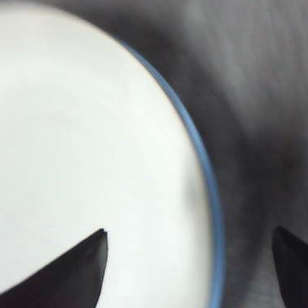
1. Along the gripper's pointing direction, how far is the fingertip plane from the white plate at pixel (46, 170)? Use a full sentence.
Moving straight along its axis, the tool tip reaches the level of the white plate at pixel (46, 170) after 2.8 in.
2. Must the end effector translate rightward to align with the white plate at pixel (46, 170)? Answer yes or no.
No.
